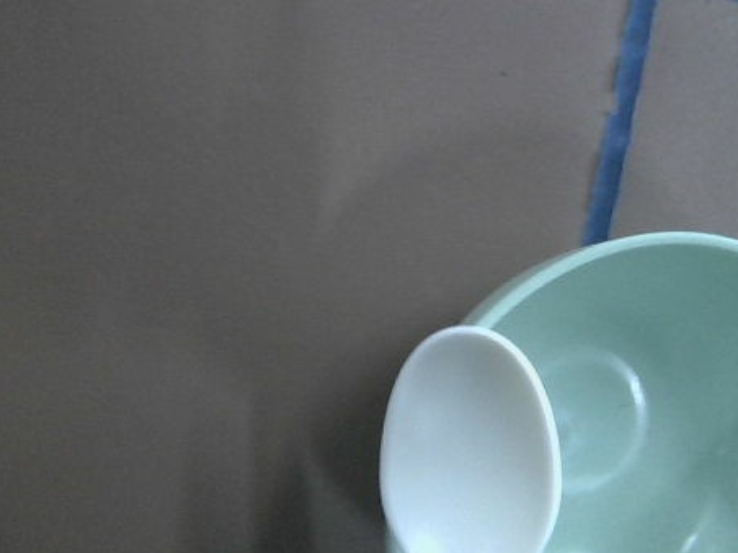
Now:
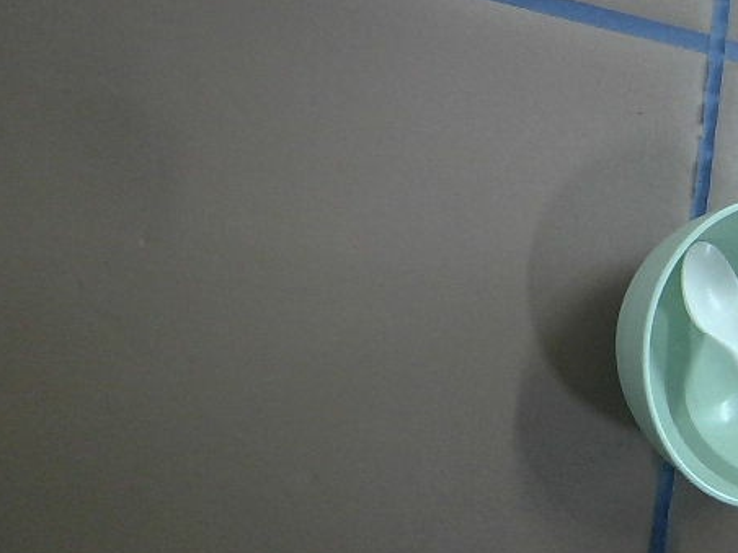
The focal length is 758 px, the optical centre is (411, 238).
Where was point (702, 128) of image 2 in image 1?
[613, 98]
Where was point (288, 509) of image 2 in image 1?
out of view
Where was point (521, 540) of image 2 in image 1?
out of view
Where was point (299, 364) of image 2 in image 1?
out of view
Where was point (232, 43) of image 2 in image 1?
out of view
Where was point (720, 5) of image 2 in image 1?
out of view
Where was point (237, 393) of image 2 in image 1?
out of view
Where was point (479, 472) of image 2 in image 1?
out of view
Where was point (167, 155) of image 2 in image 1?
out of view
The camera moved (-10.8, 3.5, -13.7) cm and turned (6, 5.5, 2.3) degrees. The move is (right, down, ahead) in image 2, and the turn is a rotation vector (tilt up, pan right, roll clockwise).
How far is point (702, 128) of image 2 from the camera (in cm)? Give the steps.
Match in image 1: (613, 98)
Lens distortion: small
Without the rotation = (613, 98) rotated by (-6, -5.5, -2.3) degrees = (531, 175)
Disparity in x = 531 - 702 = -171 px
Pixels from centre = 531 - 411 = 120 px
Depth = (focal length * move right - pixels from centre * move ahead) / disparity = (758 * (-10.8) - 120 * (-13.7)) / (-171) = (-8186.4 - (-1644)) / (-171) = -6542.4 / (-171) = 38.3 cm
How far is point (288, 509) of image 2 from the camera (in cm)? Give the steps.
Match in image 1: out of view, so can't triangulate
Estimated depth: about 32.4 cm
